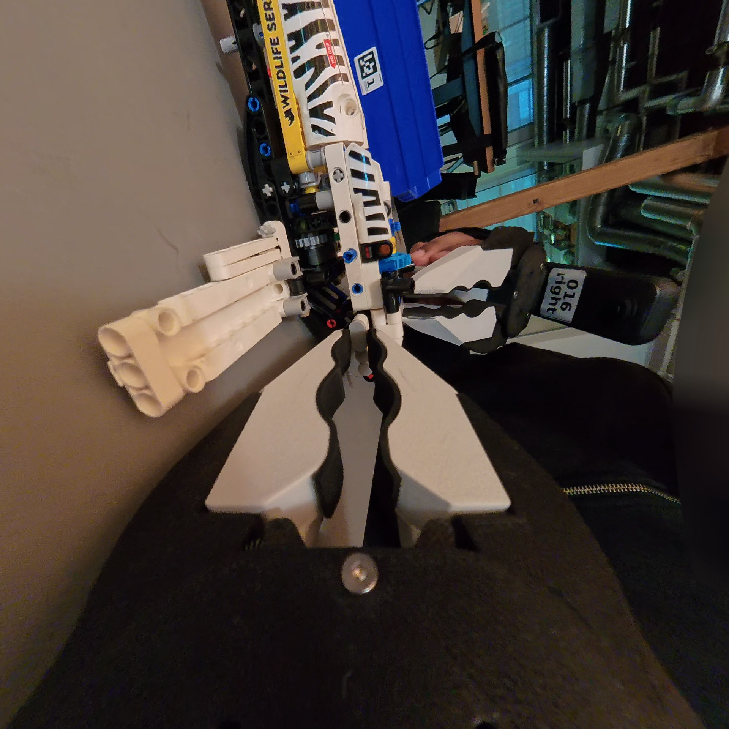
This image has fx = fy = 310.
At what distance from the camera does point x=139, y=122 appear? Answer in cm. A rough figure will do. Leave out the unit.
9

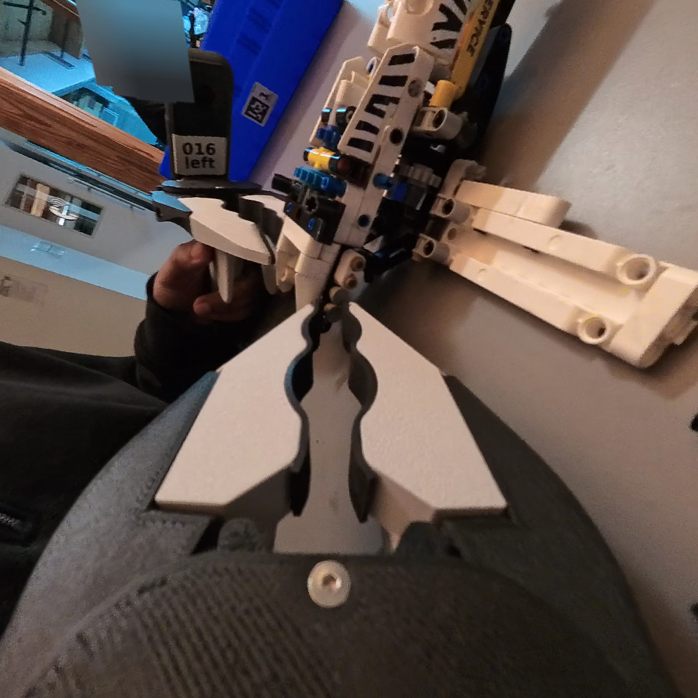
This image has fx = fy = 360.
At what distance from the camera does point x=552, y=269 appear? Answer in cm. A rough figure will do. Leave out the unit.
11

